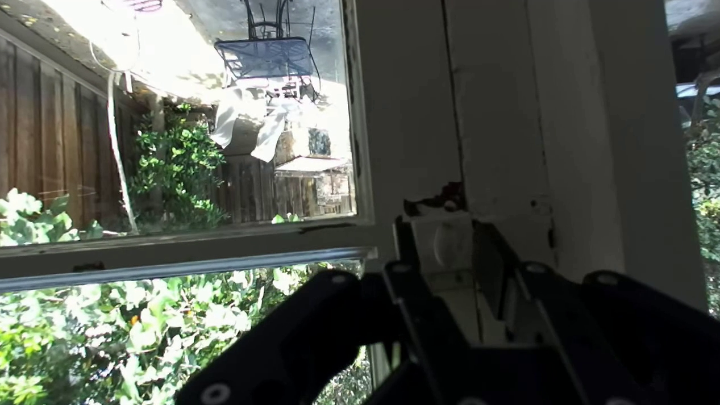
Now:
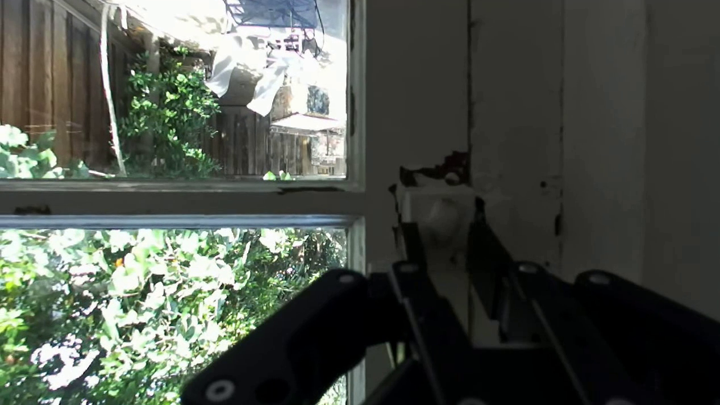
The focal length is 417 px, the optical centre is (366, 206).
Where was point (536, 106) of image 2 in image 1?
[518, 135]
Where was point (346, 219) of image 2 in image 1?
[360, 250]
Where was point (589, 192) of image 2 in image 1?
[574, 207]
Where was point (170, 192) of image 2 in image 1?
[204, 240]
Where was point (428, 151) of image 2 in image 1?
[427, 183]
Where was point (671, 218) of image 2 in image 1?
[646, 223]
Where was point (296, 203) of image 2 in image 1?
[315, 239]
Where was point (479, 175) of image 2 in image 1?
[475, 201]
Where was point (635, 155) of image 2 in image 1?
[606, 171]
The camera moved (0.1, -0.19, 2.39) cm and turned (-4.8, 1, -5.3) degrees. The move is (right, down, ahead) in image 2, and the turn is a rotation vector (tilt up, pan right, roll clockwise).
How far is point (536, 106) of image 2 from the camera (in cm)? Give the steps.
Match in image 1: (518, 135)
Lens distortion: small
With the camera's turn undone = (518, 135) rotated by (4.8, -1, 5.3) degrees = (520, 113)
Disparity in x = 520 - 536 = -16 px
Pixels from centre = 520 - 366 = 154 px
Depth = (focal length * move right - pixels from centre * move ahead) / disparity = (417 * 0.1 - 154 * 2.39) / (-16) = (41.7 - 368.06) / (-16) = -326.36 / (-16) = 20.4 cm
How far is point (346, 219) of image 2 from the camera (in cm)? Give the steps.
Match in image 1: (360, 250)
Lens distortion: small
With the camera's turn undone = (360, 250) rotated by (4.8, -1, 5.3) degrees = (350, 214)
Disparity in y = 214 - 219 = -5 px, too small to triangulate
Depth ≈ 19.3 cm
